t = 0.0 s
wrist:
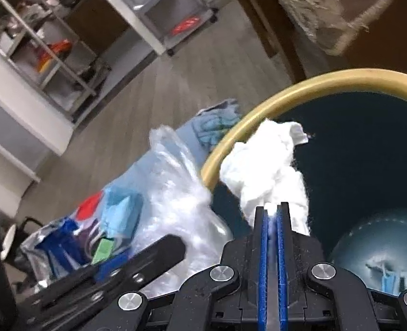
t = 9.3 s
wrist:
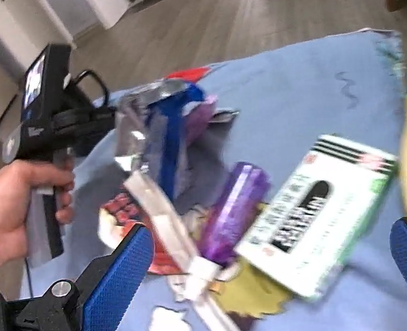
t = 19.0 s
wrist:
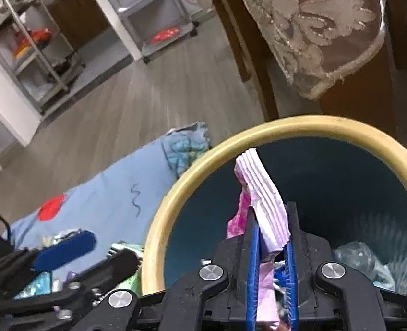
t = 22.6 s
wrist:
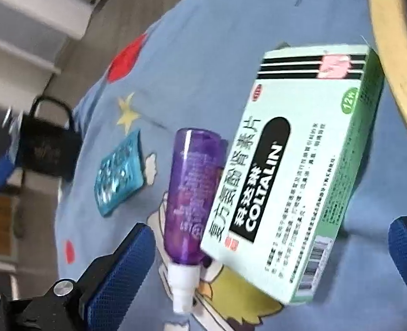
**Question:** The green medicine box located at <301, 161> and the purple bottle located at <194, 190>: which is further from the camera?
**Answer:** purple bottle

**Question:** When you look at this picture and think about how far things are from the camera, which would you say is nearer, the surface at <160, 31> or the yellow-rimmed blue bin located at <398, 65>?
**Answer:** yellow-rimmed blue bin located at <398, 65>

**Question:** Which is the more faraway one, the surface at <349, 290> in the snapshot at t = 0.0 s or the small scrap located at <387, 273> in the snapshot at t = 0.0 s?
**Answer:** small scrap located at <387, 273> in the snapshot at t = 0.0 s

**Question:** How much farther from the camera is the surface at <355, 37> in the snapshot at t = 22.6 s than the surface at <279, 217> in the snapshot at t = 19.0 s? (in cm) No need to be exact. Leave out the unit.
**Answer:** 3

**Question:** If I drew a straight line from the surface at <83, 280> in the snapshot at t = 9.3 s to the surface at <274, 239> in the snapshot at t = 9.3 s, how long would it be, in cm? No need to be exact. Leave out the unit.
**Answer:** 15

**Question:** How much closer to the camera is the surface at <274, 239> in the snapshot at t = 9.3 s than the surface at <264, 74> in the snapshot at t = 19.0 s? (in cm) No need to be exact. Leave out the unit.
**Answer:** 37

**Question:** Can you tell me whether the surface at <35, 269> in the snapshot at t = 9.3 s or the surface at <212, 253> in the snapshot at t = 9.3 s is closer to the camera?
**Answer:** surface at <212, 253> in the snapshot at t = 9.3 s

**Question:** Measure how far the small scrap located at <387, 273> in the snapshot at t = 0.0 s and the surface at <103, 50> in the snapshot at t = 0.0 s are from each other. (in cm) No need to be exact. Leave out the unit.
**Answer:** 376

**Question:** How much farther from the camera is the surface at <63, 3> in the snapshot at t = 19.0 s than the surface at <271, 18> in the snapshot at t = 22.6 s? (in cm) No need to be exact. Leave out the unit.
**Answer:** 271

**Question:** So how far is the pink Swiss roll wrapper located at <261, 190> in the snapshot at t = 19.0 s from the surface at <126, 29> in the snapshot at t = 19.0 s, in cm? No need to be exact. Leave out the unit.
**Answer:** 172

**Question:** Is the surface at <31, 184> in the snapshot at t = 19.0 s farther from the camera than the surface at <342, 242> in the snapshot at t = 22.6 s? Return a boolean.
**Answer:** True

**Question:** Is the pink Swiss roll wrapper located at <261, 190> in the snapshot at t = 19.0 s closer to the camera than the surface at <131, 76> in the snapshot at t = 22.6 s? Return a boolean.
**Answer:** True

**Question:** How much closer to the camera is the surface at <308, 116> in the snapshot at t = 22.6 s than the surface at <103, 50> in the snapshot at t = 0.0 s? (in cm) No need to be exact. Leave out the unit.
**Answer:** 326

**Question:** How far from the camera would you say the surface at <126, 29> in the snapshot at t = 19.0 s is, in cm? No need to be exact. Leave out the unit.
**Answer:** 156

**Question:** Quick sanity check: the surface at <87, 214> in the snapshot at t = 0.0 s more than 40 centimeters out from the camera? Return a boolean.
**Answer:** True

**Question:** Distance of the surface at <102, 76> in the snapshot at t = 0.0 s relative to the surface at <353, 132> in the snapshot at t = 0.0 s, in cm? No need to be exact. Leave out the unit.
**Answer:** 267

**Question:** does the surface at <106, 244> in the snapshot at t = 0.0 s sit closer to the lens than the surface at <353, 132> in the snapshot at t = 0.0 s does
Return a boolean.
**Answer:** False

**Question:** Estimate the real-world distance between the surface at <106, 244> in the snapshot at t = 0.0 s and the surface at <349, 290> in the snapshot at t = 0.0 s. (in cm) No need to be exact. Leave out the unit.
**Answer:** 36

